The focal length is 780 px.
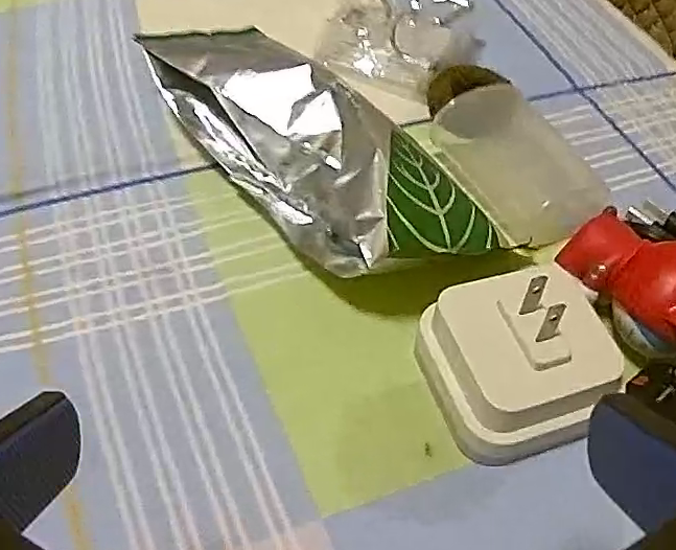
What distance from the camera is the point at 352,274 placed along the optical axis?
0.285 metres

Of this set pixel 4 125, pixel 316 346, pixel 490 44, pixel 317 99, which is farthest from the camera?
pixel 490 44

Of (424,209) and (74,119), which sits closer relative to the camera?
(424,209)

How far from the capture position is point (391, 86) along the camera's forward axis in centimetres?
40.1

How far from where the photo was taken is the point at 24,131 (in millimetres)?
360

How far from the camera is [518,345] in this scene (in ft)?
0.858

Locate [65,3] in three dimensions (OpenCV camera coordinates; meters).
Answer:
(-0.168, -0.164, 0.437)

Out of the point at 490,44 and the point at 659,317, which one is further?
the point at 490,44

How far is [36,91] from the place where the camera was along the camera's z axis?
0.381 metres

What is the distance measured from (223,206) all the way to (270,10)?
0.165 m

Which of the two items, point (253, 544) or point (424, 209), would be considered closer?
point (253, 544)

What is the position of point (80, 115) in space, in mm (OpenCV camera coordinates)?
(-129, -78, 370)

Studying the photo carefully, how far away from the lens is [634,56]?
0.444m

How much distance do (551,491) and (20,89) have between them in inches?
12.71

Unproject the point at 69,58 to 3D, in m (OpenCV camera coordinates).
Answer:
(-0.149, -0.118, 0.401)

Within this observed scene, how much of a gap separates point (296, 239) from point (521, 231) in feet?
0.330

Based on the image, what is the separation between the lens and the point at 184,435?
26.3 cm

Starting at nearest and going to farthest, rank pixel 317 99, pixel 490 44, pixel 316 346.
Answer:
pixel 316 346 → pixel 317 99 → pixel 490 44

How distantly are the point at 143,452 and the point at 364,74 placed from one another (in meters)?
0.236

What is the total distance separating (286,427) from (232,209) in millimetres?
110

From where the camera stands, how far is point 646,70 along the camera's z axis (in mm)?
436

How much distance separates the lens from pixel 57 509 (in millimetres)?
239

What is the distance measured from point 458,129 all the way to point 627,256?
0.125 meters
